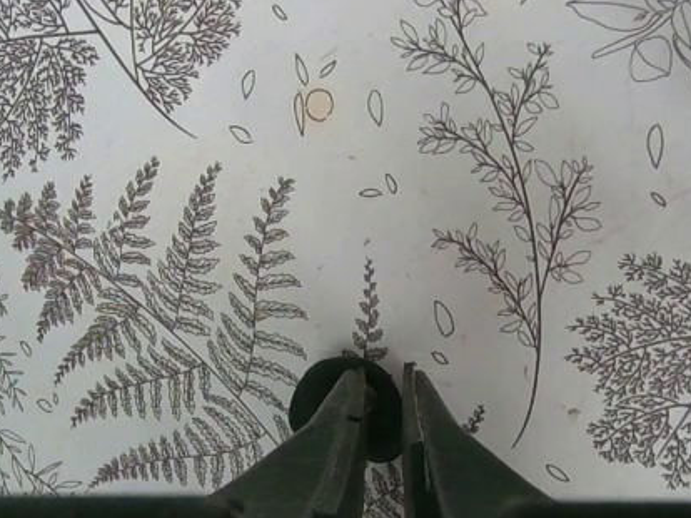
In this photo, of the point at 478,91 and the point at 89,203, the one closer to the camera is the point at 478,91.
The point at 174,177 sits 6.8 inches from the camera.
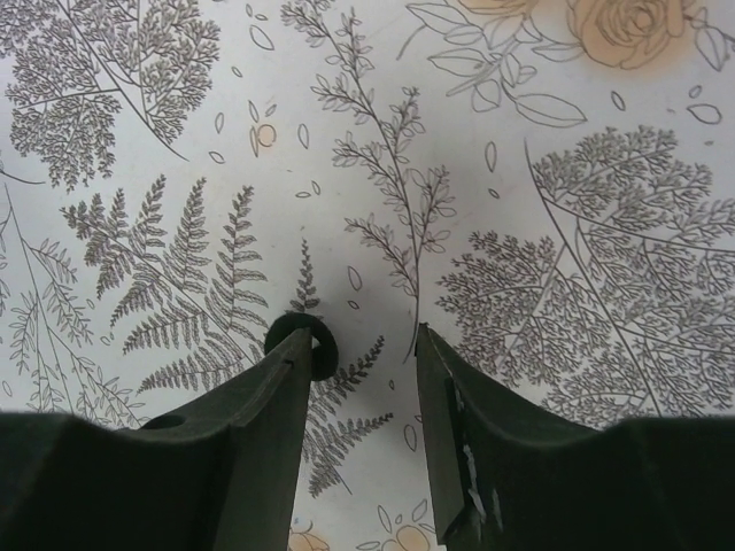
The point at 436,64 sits 5.4 inches from the camera.
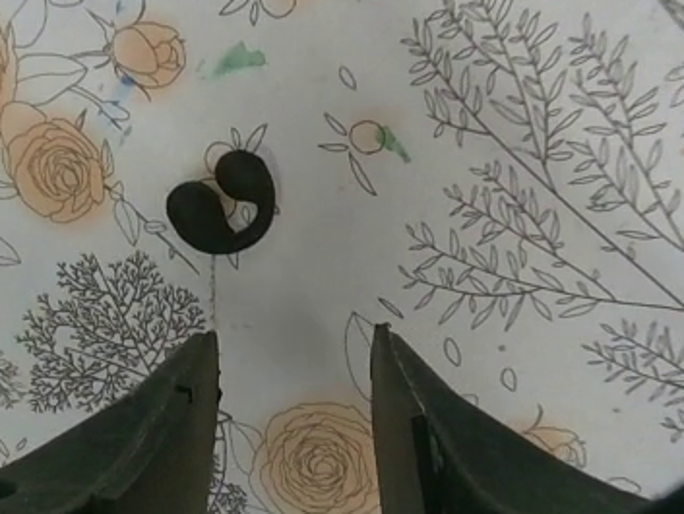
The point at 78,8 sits 7.3 inches from the camera.
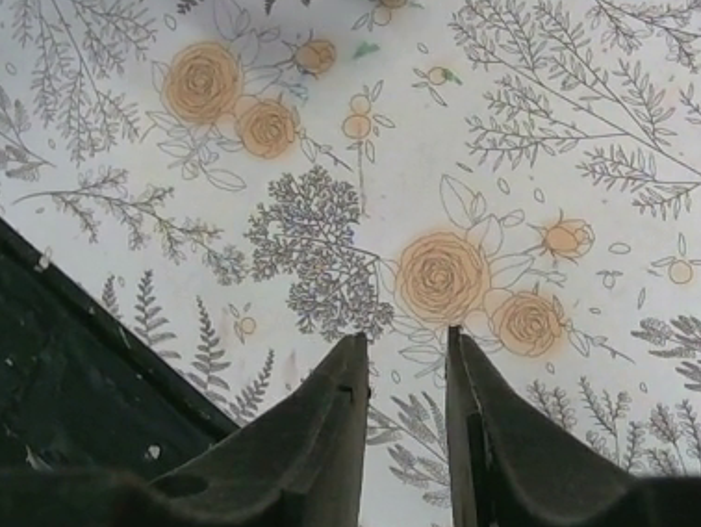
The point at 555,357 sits 11.6 inches from the camera.
